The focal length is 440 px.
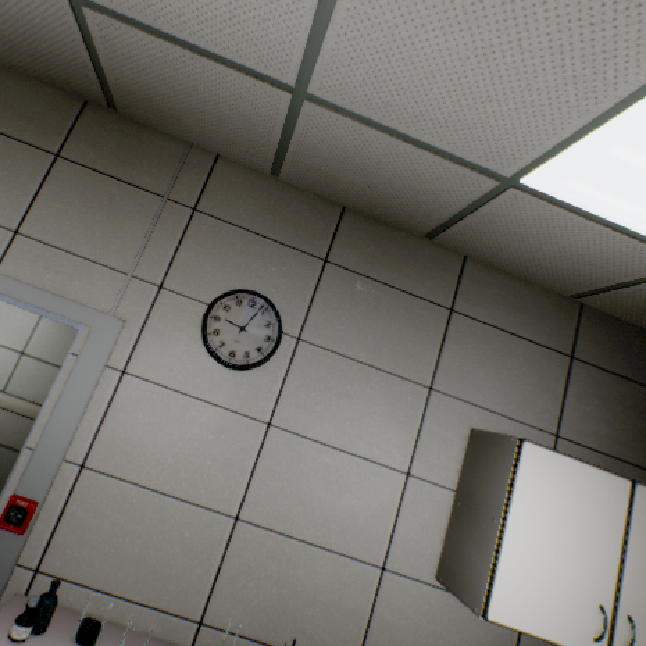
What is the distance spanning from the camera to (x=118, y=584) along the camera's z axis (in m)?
2.14

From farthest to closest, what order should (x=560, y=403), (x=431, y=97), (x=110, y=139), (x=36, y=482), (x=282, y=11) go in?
(x=560, y=403)
(x=110, y=139)
(x=36, y=482)
(x=431, y=97)
(x=282, y=11)

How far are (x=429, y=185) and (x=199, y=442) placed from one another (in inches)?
68.8

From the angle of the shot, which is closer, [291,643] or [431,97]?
[431,97]

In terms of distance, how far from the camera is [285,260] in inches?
100

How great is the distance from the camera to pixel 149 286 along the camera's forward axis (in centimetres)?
233

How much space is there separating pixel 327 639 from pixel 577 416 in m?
1.88

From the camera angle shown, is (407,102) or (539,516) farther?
(539,516)

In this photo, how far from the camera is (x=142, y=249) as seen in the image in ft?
7.65

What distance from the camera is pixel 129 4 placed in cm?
159

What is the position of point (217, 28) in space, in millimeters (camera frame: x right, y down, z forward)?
(-408, -1133, 1595)

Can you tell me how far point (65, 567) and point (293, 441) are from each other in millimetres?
1234

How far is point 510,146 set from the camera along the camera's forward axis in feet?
5.88

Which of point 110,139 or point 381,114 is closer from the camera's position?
point 381,114

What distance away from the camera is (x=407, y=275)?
2717 millimetres

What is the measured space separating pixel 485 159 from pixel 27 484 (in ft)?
8.43

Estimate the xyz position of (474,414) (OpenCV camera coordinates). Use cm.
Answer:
(85, 51, 270)

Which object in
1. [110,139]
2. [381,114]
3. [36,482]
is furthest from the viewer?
[110,139]

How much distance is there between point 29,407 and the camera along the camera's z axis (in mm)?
4842

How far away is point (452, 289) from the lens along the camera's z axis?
9.11 ft

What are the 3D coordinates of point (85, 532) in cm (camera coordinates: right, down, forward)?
(-116, 101, 212)

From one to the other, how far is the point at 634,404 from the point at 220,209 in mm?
2776

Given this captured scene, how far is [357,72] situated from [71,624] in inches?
103
